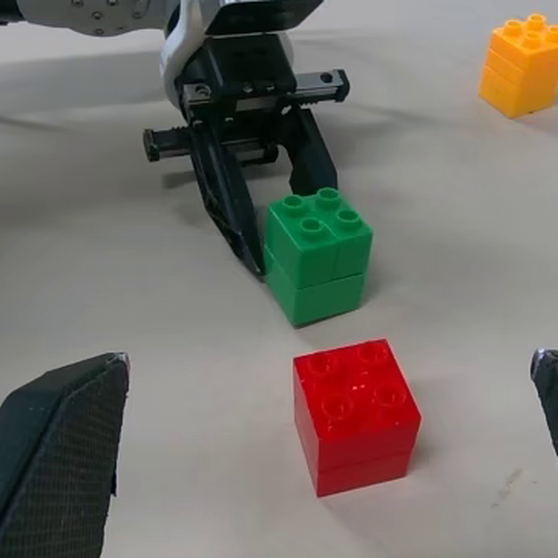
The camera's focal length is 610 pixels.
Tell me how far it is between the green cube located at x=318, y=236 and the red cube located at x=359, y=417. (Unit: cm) 7
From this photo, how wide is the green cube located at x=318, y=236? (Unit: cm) 4
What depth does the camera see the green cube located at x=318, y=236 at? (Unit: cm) 22
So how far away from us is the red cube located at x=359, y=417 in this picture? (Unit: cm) 18
